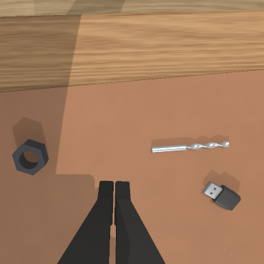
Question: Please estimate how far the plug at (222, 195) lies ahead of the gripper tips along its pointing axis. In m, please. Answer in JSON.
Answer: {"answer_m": 0.110}

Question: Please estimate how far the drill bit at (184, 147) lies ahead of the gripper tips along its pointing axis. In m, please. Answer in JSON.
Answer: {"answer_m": 0.115}

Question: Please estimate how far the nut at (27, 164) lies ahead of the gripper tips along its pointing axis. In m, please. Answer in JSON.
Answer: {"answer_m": 0.117}

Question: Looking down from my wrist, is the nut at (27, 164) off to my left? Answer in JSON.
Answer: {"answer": true}

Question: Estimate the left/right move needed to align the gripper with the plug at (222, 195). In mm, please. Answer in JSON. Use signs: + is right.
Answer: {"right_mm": 95}

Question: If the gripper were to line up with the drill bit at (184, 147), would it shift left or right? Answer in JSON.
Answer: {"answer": "right"}

